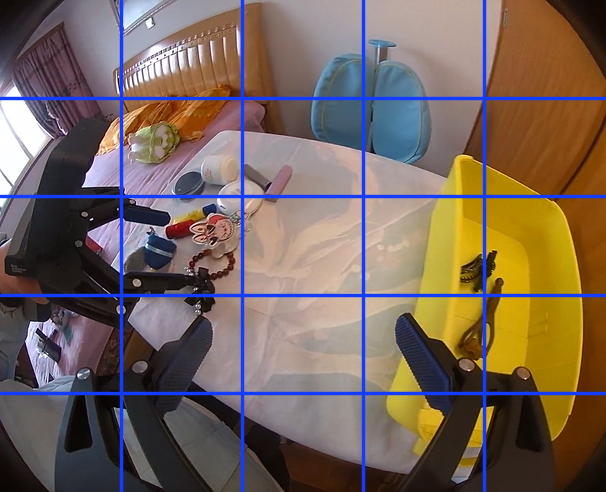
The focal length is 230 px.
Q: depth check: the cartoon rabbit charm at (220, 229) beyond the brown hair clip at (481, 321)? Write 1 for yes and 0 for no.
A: 1
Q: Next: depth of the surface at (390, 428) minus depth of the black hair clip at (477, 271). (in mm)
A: about -53 millimeters
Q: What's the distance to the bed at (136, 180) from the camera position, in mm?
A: about 876 millimeters
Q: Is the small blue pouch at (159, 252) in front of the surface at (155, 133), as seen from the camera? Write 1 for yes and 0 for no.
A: 1
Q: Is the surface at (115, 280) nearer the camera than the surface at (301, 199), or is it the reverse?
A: the surface at (115, 280)
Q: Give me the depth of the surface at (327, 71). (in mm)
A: about 609 millimeters
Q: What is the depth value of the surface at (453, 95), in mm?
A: about 713 millimeters
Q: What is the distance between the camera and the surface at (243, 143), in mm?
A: about 482 millimeters
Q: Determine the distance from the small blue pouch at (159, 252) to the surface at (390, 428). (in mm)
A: about 405 millimeters
